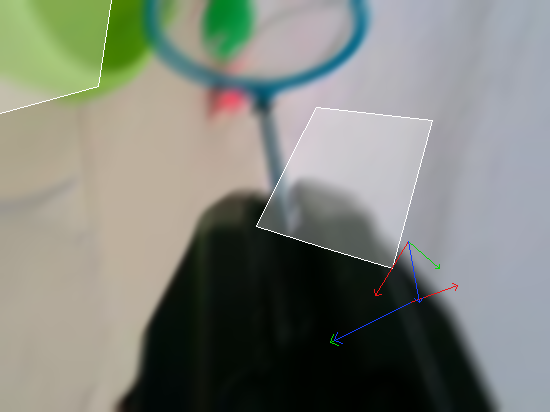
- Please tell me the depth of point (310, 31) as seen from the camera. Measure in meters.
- About 0.186 meters.
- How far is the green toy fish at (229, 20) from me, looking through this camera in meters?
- About 0.170 meters.
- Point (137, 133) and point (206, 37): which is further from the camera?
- Point (137, 133).
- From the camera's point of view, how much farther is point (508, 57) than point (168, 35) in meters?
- About 0.462 meters.
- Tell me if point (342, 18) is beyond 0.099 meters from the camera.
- Yes.
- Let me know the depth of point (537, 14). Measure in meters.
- About 0.613 meters.
